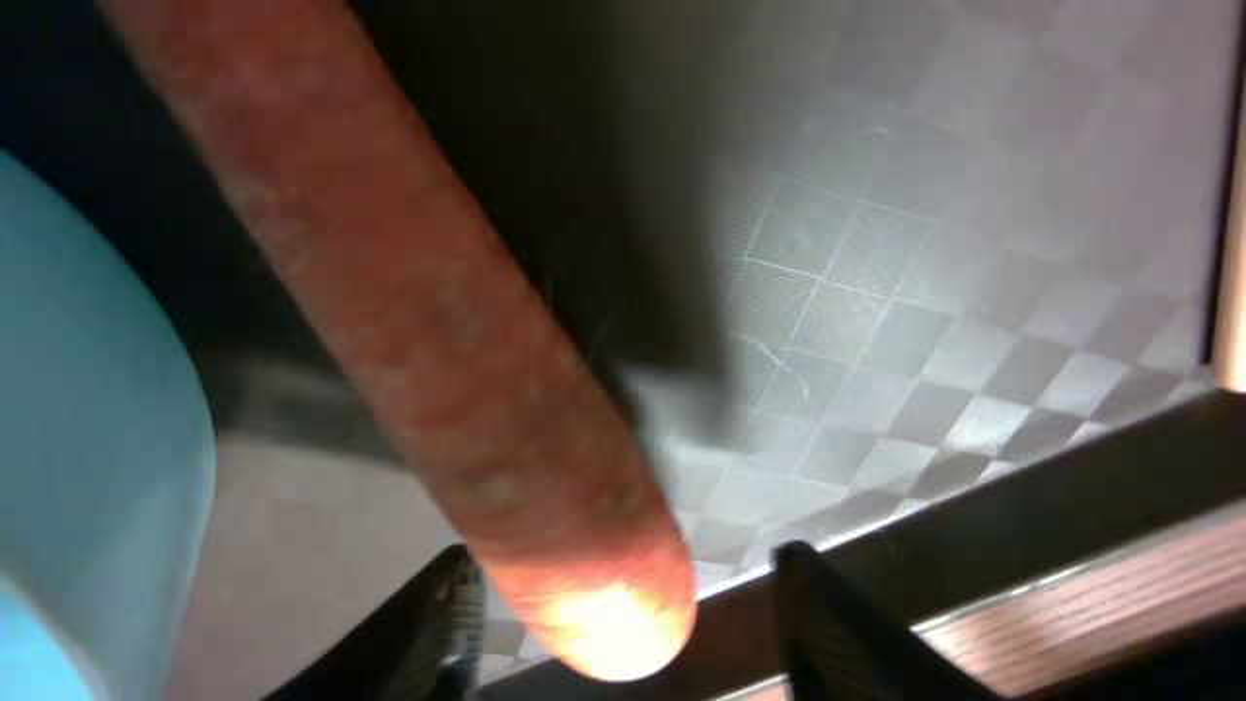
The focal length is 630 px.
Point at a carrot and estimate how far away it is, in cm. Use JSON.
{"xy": [353, 203], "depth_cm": 6.0}
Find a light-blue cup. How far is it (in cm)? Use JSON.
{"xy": [106, 427], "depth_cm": 6.2}
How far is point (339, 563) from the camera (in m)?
0.117
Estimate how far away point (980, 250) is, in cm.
9.4
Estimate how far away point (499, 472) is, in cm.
7.3
